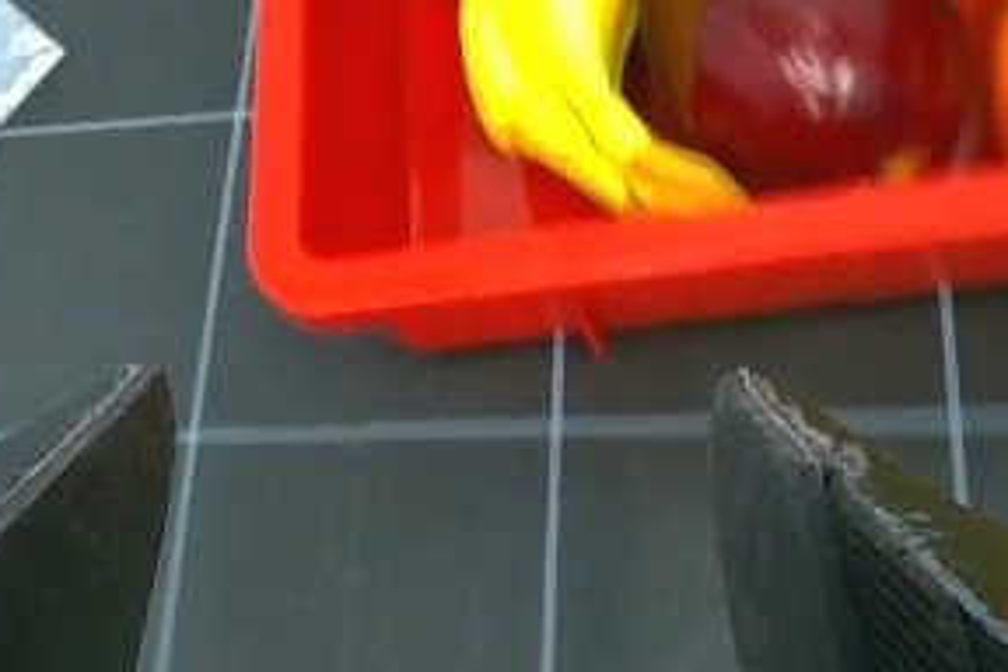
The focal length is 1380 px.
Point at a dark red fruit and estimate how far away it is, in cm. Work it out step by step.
Pixel: (810, 61)
Endpoints: (639, 83), (964, 29)
Size in pixels = sqrt((964 - 639)^2 + (83 - 29)^2) = 329 px
True size ≈ 8.1 cm
Depth = focal length * true size / size in pixels = 1380 * 8.1 / 329 = 34.0 cm
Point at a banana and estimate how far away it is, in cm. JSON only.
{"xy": [544, 82], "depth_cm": 35.7}
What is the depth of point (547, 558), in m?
0.363
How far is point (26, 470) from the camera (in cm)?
10.8
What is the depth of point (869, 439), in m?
0.354
